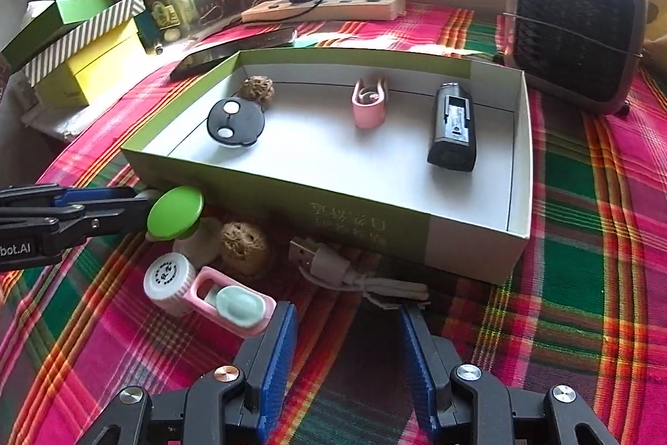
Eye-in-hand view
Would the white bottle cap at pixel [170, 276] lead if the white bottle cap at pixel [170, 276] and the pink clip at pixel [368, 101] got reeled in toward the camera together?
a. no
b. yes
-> b
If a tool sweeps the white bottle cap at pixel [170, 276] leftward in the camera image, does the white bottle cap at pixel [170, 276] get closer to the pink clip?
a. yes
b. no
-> b
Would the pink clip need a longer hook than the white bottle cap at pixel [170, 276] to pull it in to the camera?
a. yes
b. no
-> a
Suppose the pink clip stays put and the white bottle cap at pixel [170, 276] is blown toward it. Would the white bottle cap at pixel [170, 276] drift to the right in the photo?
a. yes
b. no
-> a
